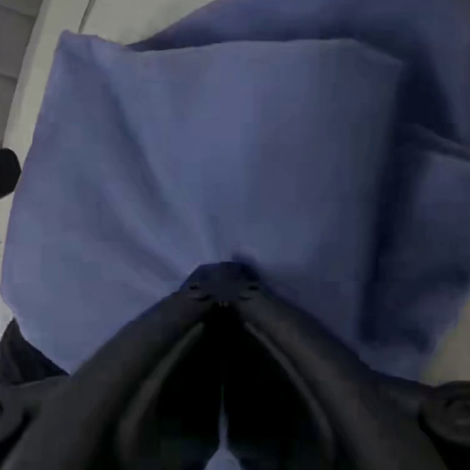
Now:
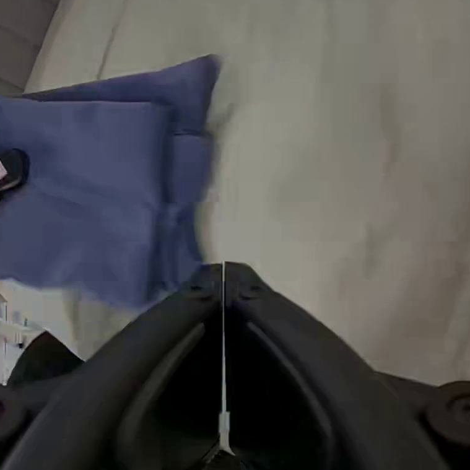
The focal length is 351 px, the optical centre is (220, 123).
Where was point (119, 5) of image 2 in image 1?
out of view
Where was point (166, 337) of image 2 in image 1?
on the gripper
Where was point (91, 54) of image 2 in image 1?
out of view
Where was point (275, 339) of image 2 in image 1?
on the gripper
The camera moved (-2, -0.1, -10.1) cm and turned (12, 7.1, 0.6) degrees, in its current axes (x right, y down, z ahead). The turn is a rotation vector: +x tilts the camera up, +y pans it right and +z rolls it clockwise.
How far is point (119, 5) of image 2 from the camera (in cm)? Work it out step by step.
Same point in image 1: out of view, so can't triangulate
Depth ≈ 57.5 cm
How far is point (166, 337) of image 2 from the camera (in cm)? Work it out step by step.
Same point in image 1: it moves with the camera, so can't triangulate
Depth ≈ 6.8 cm
